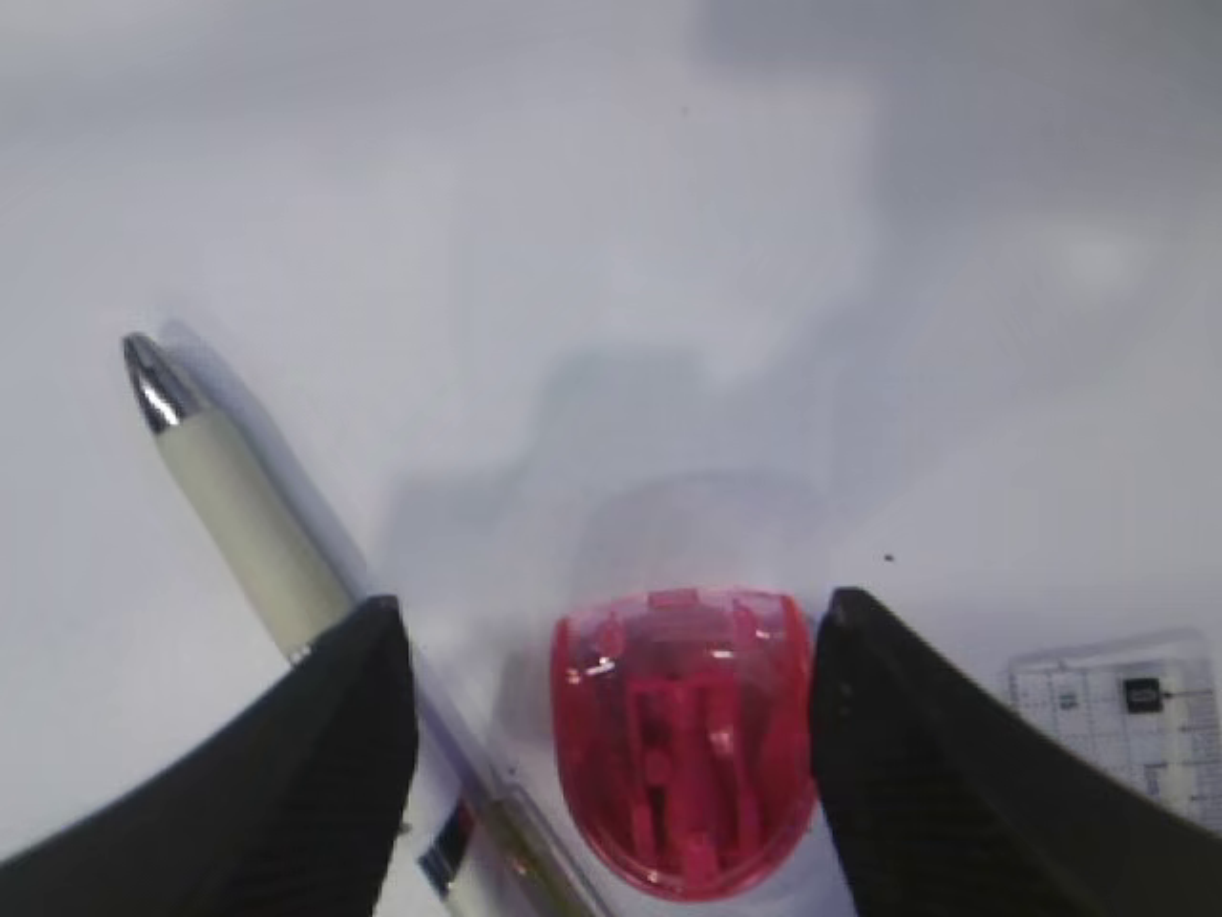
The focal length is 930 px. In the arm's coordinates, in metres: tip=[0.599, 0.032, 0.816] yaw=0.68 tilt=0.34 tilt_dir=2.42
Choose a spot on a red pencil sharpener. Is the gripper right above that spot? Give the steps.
Red pencil sharpener: at (684, 757)
Spot straight below the gripper: (611, 572)
Error right in the image ≈ 0.010 m
Error up in the image ≈ -0.022 m
Image right, in the arm's axes = (cos(yaw), sin(yaw)) = (cos(0.68), sin(0.68)) = (0.778, 0.629)
Image up, in the arm's axes = (-sin(yaw), cos(yaw)) = (-0.629, 0.778)
Move = error right × image right + error up × image up = 0.010 × (0.778, 0.629) + (-0.022) × (-0.629, 0.778) = (0.022, -0.011) m
New position = tip + move = (0.599, 0.032) + (0.022, -0.011) = (0.621, 0.021) m
Distance to move = √(0.022² + (-0.011)²) = 0.025 m
Lined up (within 0.02 m)? 0.025 ≥ 0.02, so no
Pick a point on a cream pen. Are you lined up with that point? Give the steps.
Cream pen: at (239, 507)
Spot straight below the gripper: (611, 572)
Error right in the image ≈ -0.055 m
Error up in the image ≈ 0.011 m
Image right, in the arm's axes = (cos(yaw), sin(yaw)) = (cos(0.68), sin(0.68)) = (0.778, 0.629)
Image up, in the arm's axes = (-sin(yaw), cos(yaw)) = (-0.629, 0.778)
Move = error right × image right + error up × image up = -0.055 × (0.778, 0.629) + 0.011 × (-0.629, 0.778) = (-0.050, -0.026) m
New position = tip + move = (0.599, 0.032) + (-0.050, -0.026) = (0.549, 0.006) m
Distance to move = √((-0.050)² + (-0.026)²) = 0.056 m
Lined up (within 0.02 m)? 0.056 ≥ 0.02, so no
